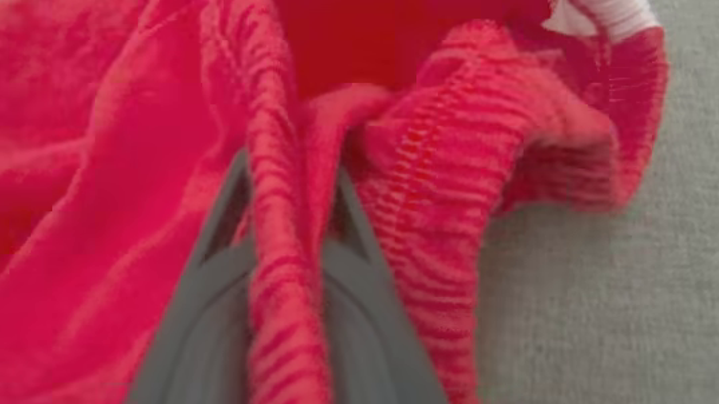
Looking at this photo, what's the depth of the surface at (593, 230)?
0.149 m

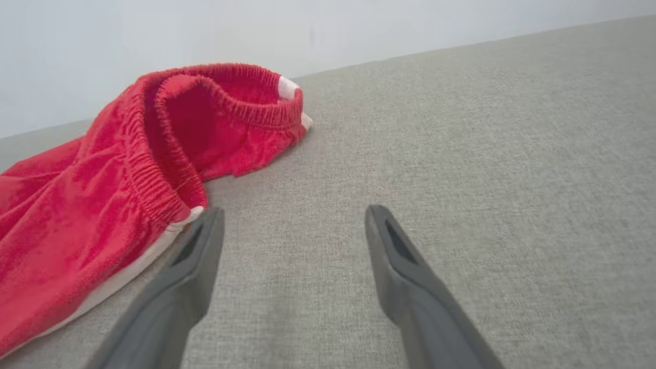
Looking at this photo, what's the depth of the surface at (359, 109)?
0.271 m

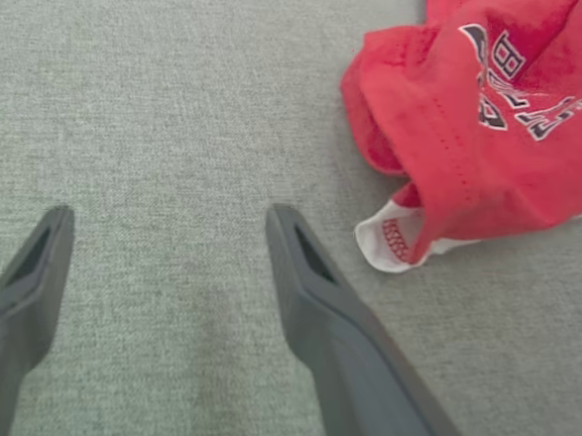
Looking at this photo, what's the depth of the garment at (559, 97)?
0.206 m

